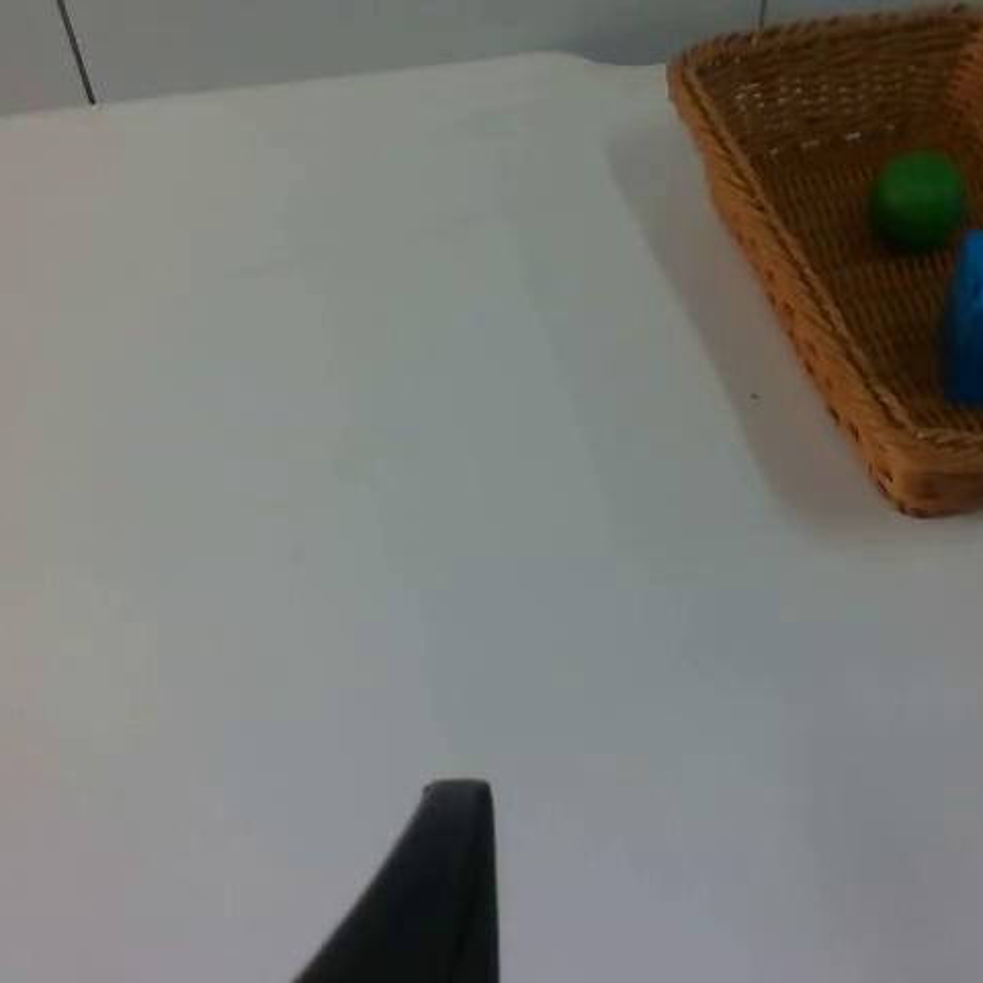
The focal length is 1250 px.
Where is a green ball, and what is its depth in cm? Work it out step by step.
Pixel: (916, 203)
Edges: (917, 152), (917, 250)
Size in pixels = 250 - 152 = 98 px
True size ≈ 4.4 cm
Depth = focal length * true size / size in pixels = 1250 * 4.4 / 98 = 56.1 cm
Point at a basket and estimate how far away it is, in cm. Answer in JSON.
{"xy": [797, 111], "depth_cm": 64.9}
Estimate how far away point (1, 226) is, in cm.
65.1
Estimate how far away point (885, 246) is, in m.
0.600
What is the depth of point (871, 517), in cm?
51.2
